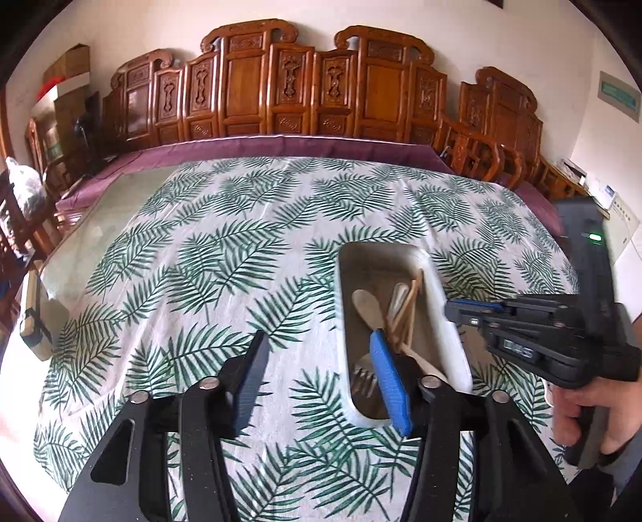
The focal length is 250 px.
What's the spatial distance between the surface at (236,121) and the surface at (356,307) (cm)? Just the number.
122
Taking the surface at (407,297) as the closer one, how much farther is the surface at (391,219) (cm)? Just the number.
14
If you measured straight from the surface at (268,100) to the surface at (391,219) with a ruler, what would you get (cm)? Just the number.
102
